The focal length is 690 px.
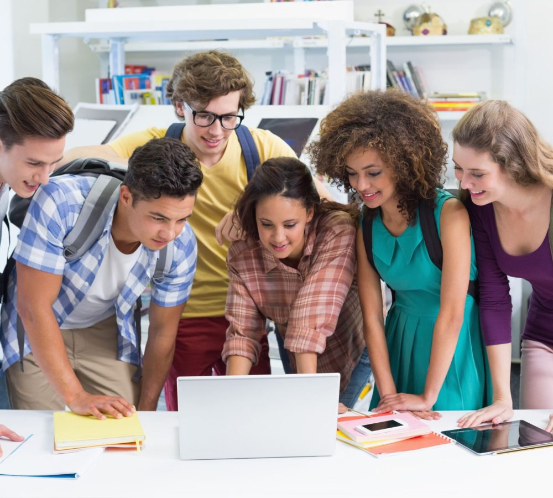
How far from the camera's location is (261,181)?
1823 mm

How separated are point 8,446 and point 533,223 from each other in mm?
1332

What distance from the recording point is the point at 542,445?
4.82 feet

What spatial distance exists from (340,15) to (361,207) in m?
1.51

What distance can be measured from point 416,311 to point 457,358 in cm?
16

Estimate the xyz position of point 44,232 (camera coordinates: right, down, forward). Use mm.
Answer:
(-548, -39, 1628)

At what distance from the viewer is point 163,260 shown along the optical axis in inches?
70.6

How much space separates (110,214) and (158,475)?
0.66m

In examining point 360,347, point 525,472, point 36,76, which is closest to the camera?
point 525,472

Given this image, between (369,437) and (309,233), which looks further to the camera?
(309,233)

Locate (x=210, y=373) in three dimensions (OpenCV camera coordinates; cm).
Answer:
(-22, 42, 230)

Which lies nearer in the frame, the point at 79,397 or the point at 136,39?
the point at 79,397

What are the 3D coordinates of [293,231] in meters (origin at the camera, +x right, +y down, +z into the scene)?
(0.04, -0.05, 1.82)

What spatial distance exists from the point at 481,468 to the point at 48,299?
1.06 meters

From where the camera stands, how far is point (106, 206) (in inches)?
66.9

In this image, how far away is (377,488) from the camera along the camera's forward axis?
130 centimetres

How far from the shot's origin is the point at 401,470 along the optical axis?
137 centimetres

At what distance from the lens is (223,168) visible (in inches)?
84.8

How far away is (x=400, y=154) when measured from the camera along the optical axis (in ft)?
5.53

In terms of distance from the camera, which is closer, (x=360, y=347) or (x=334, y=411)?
(x=334, y=411)

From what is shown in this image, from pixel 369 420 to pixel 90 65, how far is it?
16.0ft

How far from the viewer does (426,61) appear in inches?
215

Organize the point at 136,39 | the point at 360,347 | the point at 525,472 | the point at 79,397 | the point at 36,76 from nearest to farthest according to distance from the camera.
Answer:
the point at 525,472 < the point at 79,397 < the point at 360,347 < the point at 136,39 < the point at 36,76
